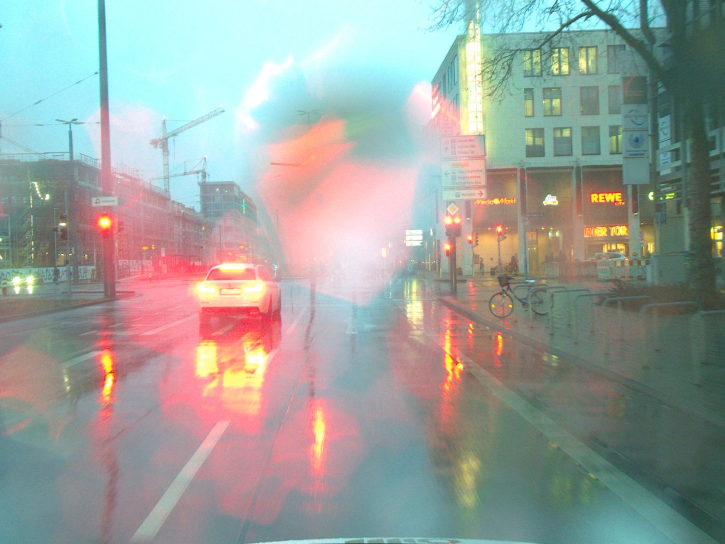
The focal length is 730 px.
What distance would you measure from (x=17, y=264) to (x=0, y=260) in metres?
0.79

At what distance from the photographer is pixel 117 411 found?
32382mm

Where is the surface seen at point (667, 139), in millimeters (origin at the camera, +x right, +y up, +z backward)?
(13311, 5502, -31874)

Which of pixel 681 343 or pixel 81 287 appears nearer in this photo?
pixel 681 343

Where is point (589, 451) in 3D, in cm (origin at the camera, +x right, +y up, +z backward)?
(190, -143, -611)

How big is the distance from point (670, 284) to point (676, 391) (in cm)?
1340

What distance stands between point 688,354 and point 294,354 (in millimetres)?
9866

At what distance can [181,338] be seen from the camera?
17.9 meters

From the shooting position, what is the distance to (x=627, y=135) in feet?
95.8

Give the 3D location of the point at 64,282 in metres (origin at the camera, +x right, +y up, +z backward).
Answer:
(-13.06, -0.44, -32.13)

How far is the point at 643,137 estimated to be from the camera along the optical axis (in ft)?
94.4

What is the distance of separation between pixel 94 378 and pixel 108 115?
1099cm

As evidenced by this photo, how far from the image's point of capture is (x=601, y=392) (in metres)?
8.96

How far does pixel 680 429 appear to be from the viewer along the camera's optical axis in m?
6.96

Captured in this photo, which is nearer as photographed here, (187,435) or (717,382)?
(187,435)

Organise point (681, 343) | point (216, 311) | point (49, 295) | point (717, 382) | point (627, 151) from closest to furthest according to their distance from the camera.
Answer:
point (717, 382)
point (681, 343)
point (216, 311)
point (627, 151)
point (49, 295)

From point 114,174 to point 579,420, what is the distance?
28.7 m

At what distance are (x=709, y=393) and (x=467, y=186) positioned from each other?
2470cm

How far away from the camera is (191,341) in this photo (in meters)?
18.1

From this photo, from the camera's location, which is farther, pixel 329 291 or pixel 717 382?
pixel 329 291

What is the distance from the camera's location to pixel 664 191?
28.9 metres

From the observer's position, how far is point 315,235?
62.2 metres

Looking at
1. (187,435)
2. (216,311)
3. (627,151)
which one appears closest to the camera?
(187,435)
